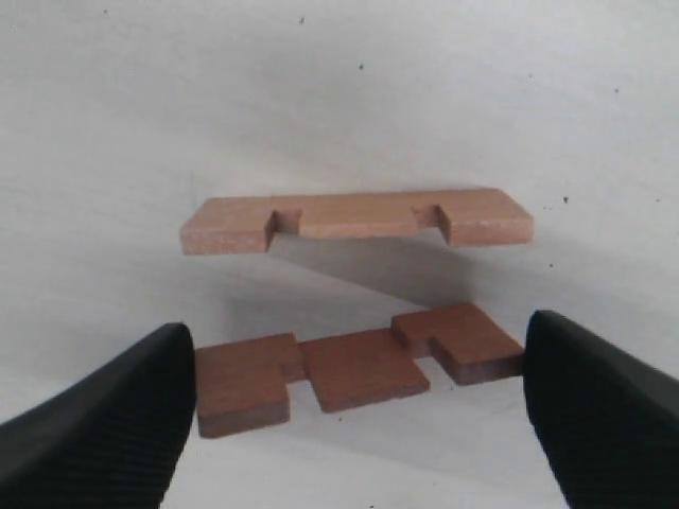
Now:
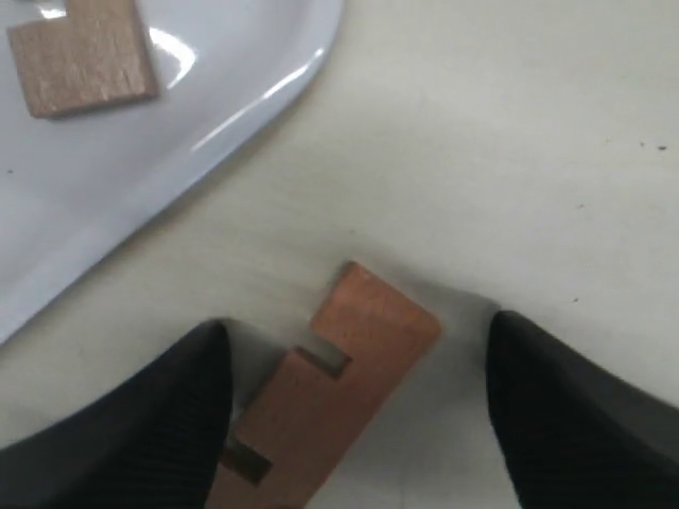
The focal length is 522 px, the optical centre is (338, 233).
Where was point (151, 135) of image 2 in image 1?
out of view
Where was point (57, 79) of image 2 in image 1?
out of view
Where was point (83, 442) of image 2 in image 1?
on the gripper
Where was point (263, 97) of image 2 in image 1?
out of view
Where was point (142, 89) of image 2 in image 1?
out of view
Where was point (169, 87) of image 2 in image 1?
out of view
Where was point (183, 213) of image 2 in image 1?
out of view
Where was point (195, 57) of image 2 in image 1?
out of view
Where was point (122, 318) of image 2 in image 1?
out of view
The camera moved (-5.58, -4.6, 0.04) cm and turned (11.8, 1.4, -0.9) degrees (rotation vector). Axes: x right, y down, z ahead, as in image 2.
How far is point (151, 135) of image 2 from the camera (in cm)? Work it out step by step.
Match in image 1: out of view, so can't triangulate
Depth: about 11.5 cm
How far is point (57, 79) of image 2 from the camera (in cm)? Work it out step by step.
Match in image 1: out of view, so can't triangulate
Depth: about 11.0 cm
